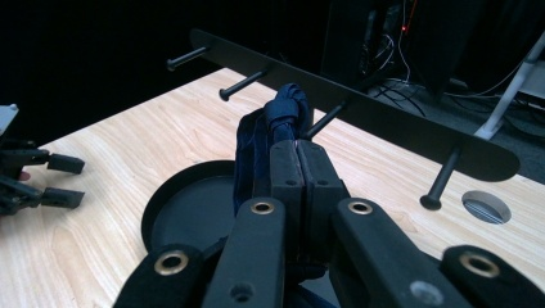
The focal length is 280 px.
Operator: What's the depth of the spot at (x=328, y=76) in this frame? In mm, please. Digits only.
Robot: 1462
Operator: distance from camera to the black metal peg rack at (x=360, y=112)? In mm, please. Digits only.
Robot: 168
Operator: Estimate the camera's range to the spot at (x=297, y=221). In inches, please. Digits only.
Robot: 3.3
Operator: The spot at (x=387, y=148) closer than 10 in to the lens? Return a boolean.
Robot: False
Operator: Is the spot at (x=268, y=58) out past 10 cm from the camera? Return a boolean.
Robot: True
